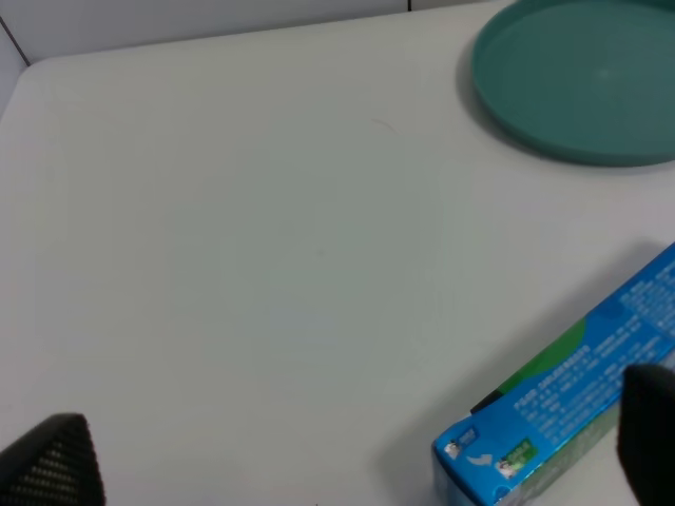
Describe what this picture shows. A long, mostly blue printed box and a round green object lie on a white surface, with dark gripper fingers at the lower edges.
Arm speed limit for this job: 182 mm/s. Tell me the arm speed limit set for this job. 182 mm/s
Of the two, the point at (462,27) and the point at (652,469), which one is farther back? point at (462,27)
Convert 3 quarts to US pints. 6 pints
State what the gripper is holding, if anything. The gripper isn't holding anything.
